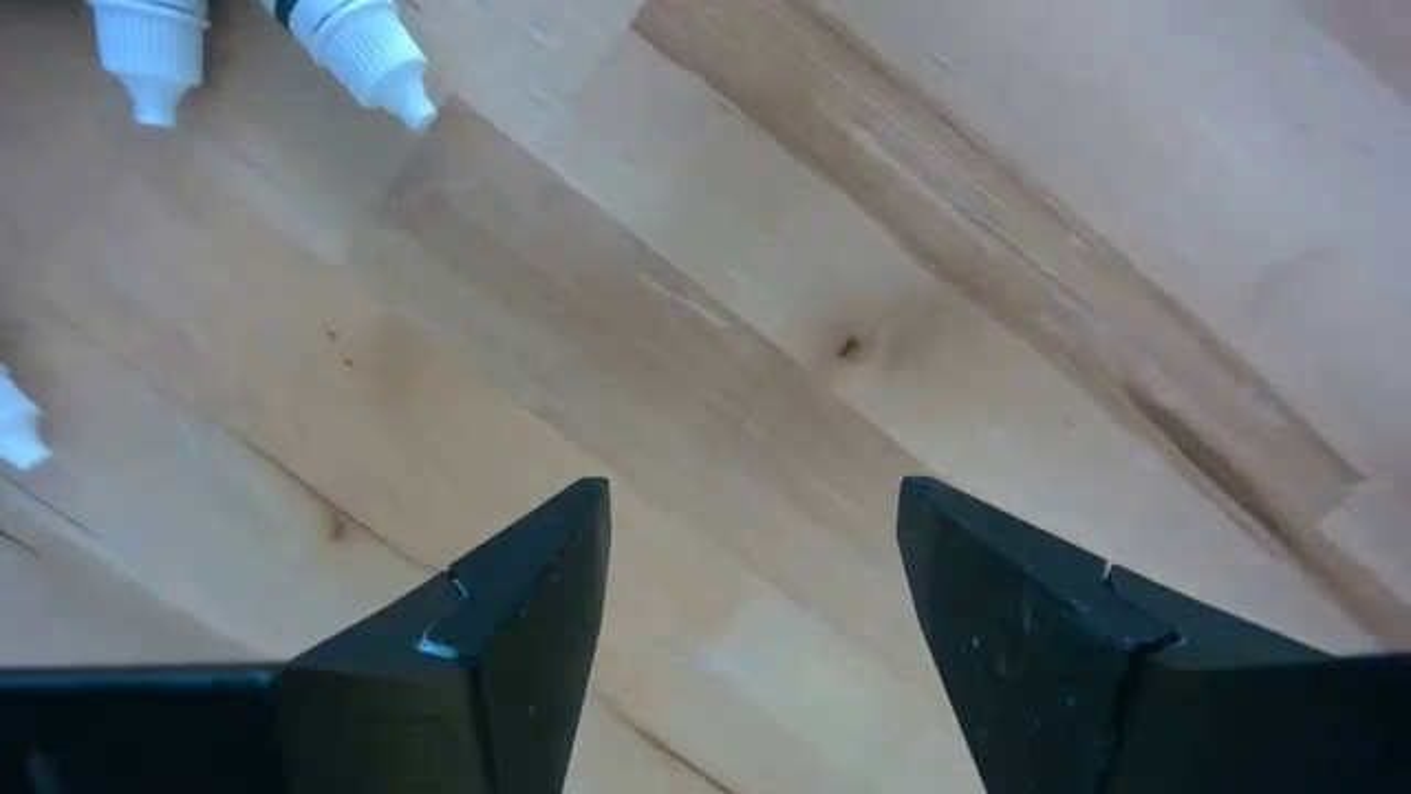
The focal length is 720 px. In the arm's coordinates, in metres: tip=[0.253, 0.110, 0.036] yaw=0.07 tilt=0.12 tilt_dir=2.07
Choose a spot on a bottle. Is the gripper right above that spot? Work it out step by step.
Bottle: pixel (155, 54)
Spot straight below the gripper: (763, 426)
Gap right in the image ≈ -0.108 m
Gap up in the image ≈ 0.072 m
Image right, in the arm's axes = (cos(yaw), sin(yaw)) = (cos(0.07), sin(0.07)) = (0.998, 0.070)
Image up, in the arm's axes = (-sin(yaw), cos(yaw)) = (-0.070, 0.998)
Move = gap right × image right + gap up × image up = -0.108 × (0.998, 0.070) + 0.072 × (-0.070, 0.998) = (-0.113, 0.064) m
Target = tip + move = (0.253, 0.110) + (-0.113, 0.064) = (0.140, 0.174) m
Length of the move = √((-0.113)² + 0.064²) = 0.130 m
Lined up (within 0.02 m)? 0.130 ≥ 0.02, so no
